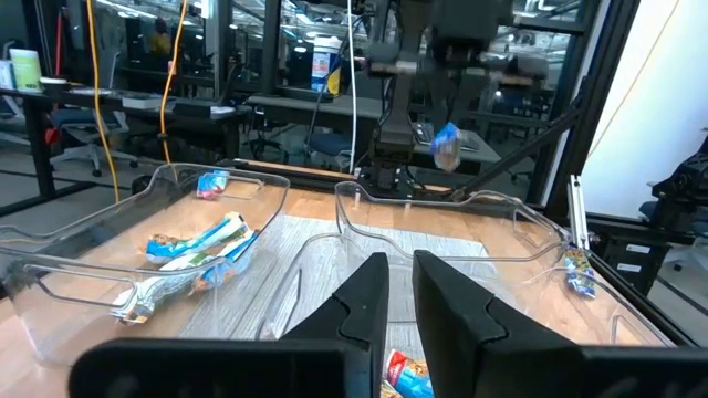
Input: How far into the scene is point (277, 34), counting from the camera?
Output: Around 1.08 meters
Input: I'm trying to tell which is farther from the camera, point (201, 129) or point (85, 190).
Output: Point (85, 190)
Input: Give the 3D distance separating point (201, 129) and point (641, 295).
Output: Around 2.04 meters
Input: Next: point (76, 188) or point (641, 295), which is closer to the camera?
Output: Point (641, 295)
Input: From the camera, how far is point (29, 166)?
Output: Around 3.18 meters
